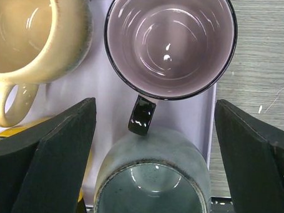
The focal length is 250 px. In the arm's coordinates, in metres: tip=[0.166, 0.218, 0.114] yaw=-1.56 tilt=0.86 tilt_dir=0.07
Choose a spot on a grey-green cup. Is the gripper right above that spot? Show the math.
Grey-green cup: pixel (149, 185)
Going straight down, the gripper lands at: (157, 101)
Gap right in the image ≈ -0.015 m
Gap up in the image ≈ -0.096 m
Image right, in the arm's axes = (cos(yaw), sin(yaw)) = (cos(-1.56), sin(-1.56)) = (0.011, -1.000)
Image up, in the arm's axes = (-sin(yaw), cos(yaw)) = (1.000, 0.011)
Move = gap right × image right + gap up × image up = -0.015 × (0.011, -1.000) + (-0.096) × (1.000, 0.011) = (-0.096, 0.014) m
Goal = tip + move = (0.166, 0.218) + (-0.096, 0.014) = (0.070, 0.232) m
Distance to move = √((-0.096)² + 0.014²) = 0.097 m
Lined up (within 0.02 m)? 0.097 ≥ 0.02, so no
